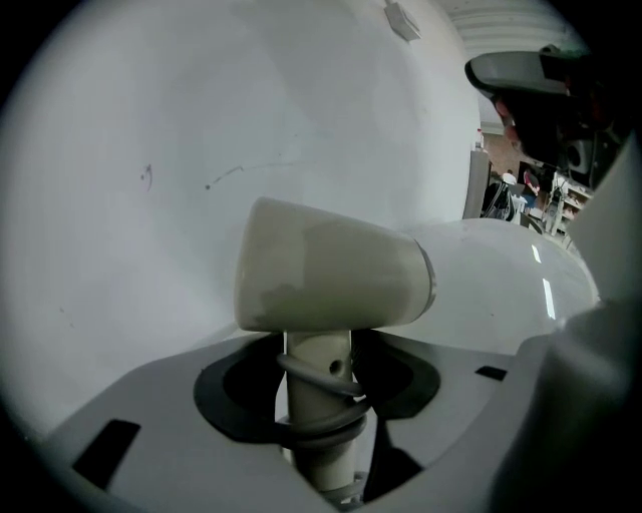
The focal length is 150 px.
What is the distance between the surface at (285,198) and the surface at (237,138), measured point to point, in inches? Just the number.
3.5
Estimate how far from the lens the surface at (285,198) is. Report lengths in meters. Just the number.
0.184
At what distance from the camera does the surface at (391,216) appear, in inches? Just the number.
13.1
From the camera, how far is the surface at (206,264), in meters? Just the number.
0.156
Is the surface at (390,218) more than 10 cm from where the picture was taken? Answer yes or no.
Yes
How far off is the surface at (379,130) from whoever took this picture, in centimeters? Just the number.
21.8
